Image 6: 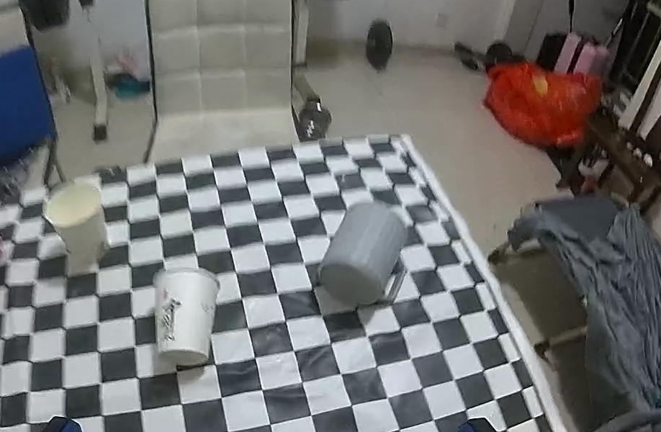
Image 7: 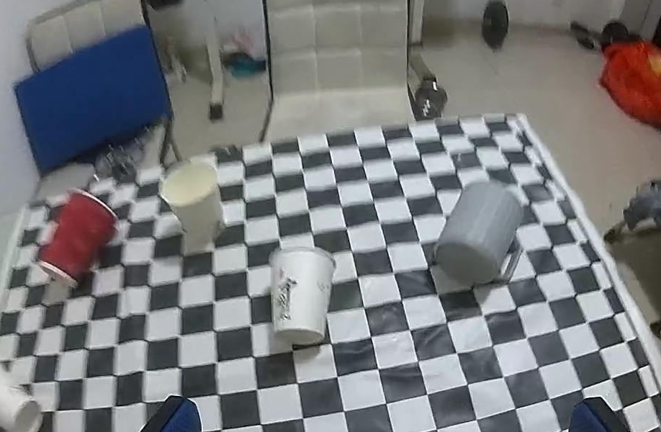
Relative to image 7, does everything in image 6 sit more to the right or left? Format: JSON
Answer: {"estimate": "left"}
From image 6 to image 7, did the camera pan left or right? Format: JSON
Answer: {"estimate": "left"}
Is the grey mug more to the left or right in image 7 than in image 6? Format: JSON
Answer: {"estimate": "right"}
